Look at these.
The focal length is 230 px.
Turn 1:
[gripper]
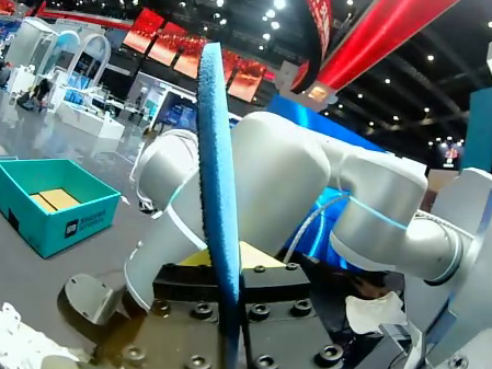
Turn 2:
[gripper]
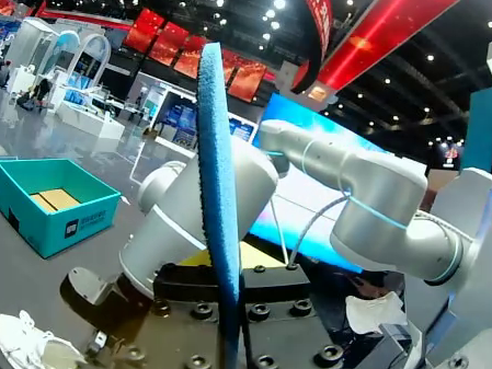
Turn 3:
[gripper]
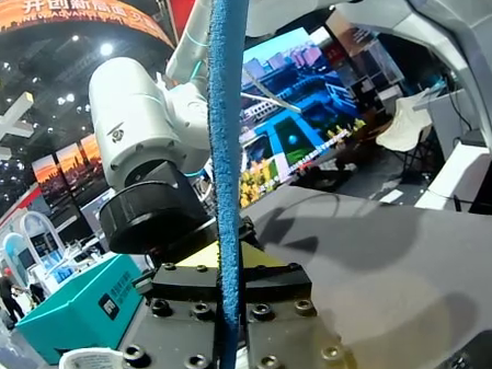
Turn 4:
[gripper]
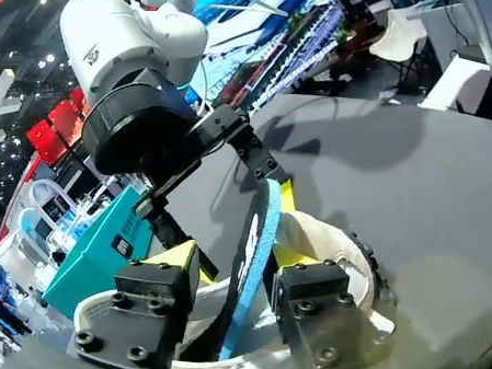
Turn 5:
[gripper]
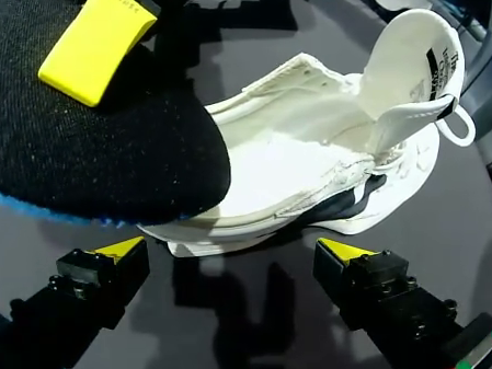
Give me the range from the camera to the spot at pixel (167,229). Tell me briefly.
I'd say 0.1 meters.
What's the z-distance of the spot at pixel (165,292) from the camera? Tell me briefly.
It's 0.2 meters away.
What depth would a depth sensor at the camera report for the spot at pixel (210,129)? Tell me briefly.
It's about 0.1 meters away.
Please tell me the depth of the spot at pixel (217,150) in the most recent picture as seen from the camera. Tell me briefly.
Roughly 0.1 meters.
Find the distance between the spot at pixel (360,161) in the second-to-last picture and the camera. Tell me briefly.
Its depth is about 0.3 meters.
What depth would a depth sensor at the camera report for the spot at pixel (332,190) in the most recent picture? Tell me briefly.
Roughly 0.1 meters.
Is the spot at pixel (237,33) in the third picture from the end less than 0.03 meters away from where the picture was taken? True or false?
False.
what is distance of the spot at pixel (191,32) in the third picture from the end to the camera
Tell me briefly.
Roughly 0.4 meters from the viewpoint.
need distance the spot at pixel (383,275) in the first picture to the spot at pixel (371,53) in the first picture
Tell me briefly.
They're about 4.6 meters apart.
